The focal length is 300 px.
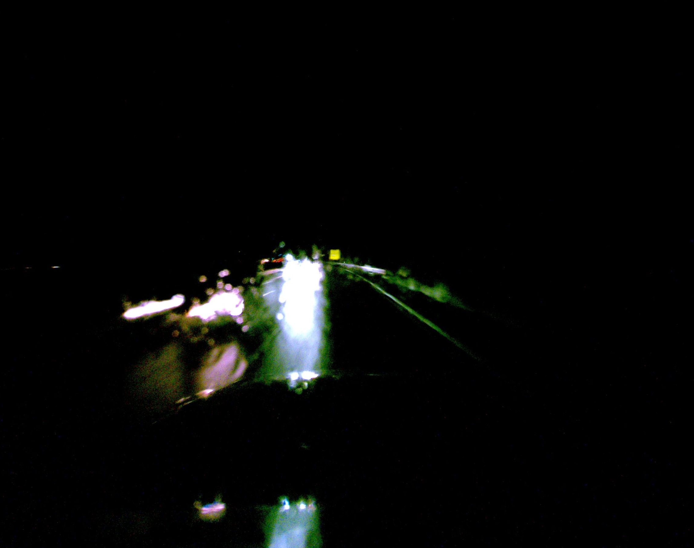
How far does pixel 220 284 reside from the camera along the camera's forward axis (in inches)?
292

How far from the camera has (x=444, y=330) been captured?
607 centimetres

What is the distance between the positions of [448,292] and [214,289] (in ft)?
20.4

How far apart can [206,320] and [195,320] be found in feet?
0.73

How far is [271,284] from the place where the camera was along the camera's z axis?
1013 cm

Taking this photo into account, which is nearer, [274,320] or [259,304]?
[274,320]

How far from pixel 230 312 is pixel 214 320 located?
403mm

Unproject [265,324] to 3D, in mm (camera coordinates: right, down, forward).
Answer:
(-1970, 1207, 7125)

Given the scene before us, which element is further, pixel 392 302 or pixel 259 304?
pixel 392 302

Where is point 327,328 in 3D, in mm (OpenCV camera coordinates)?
(-436, 1209, 6749)

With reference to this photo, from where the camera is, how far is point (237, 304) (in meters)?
7.16

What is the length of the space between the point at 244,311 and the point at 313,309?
265 centimetres

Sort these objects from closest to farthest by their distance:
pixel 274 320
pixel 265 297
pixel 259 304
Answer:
pixel 274 320
pixel 259 304
pixel 265 297

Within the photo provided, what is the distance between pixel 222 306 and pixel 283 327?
1.56 meters

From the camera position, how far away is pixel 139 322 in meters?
8.38

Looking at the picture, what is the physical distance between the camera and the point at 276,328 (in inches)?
265

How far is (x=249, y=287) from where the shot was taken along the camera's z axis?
317 inches

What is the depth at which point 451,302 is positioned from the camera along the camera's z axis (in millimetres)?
8101

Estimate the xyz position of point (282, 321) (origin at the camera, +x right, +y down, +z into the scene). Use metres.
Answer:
(-1.61, 1.16, 7.36)

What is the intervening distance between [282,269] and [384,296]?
221 feet

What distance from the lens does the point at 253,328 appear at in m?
7.16

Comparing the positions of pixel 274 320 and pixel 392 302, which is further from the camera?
pixel 392 302

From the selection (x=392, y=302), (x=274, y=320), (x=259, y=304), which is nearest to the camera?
(x=274, y=320)
